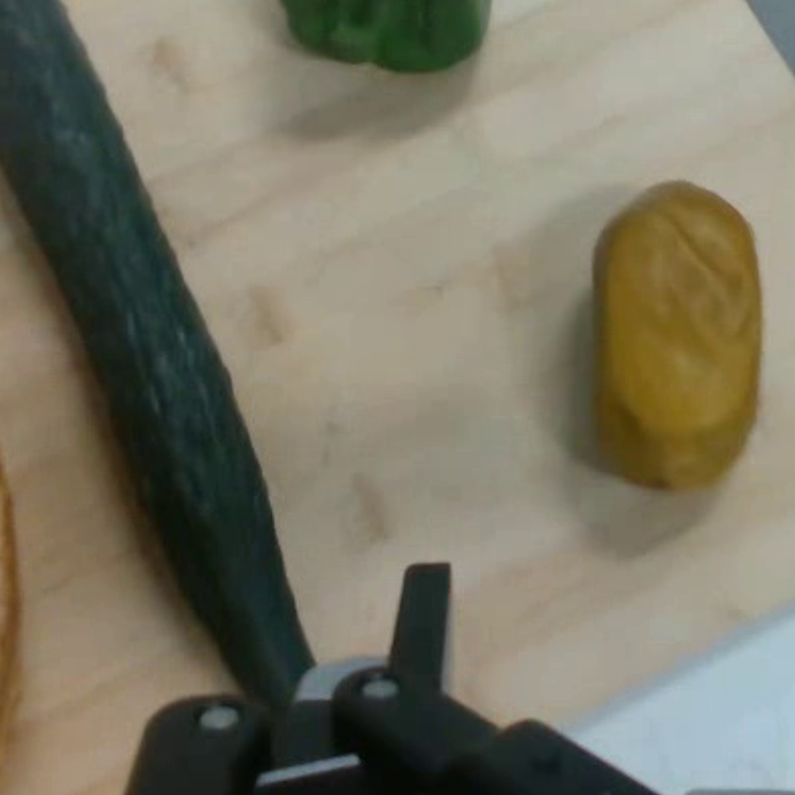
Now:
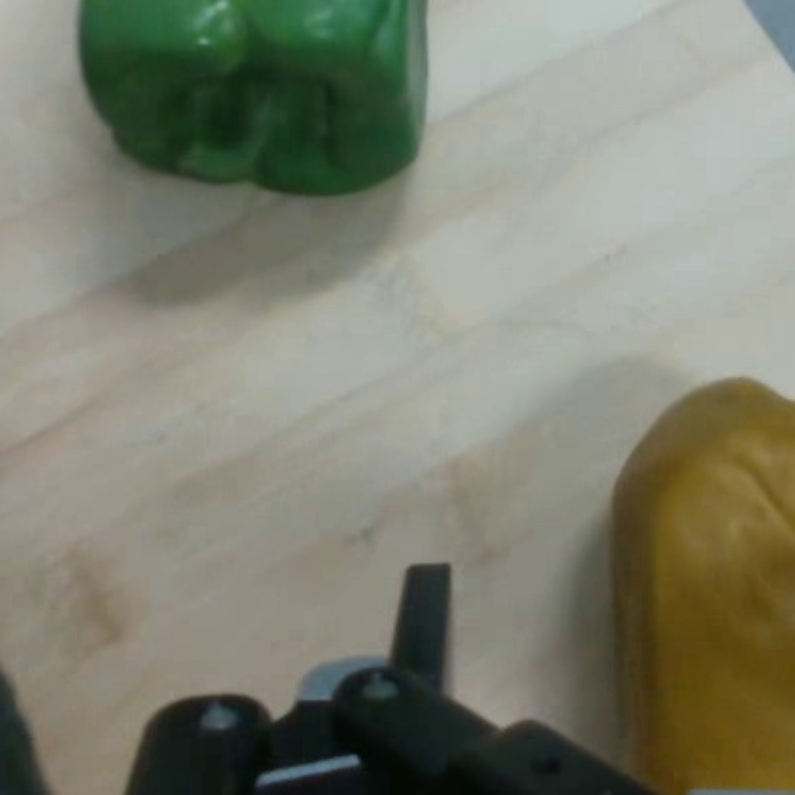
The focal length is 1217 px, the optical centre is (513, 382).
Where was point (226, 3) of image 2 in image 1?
out of view
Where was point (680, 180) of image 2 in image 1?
[662, 71]
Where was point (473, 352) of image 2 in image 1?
[514, 177]
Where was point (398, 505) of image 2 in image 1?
[459, 271]
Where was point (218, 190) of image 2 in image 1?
[352, 69]
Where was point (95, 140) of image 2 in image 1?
[273, 34]
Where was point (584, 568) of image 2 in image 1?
[579, 316]
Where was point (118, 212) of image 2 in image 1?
[286, 81]
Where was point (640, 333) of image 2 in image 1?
[627, 170]
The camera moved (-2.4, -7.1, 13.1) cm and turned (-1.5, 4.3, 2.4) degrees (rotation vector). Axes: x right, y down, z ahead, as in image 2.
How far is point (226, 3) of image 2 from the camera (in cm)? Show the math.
Match in image 1: out of view, so can't triangulate
Estimated depth ≈ 22.0 cm
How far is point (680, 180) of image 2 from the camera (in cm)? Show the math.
Match in image 1: (662, 71)
Lens distortion: small
Corrected for the turn = (662, 71) rotated by (1.5, -4.3, -2.4) degrees = (557, 35)
Shift in y = 35 - 180 = -145 px
Pixels from centre = 35 - 382 = -347 px
Depth = (focal length · move down - pixels from centre · move ahead) / shift = (1217 · (-7.1) - (-347) · 13.1) / (-145) = (-8640.7 - (-4545.7)) / (-145) = -4095 / (-145) = 28.2 cm
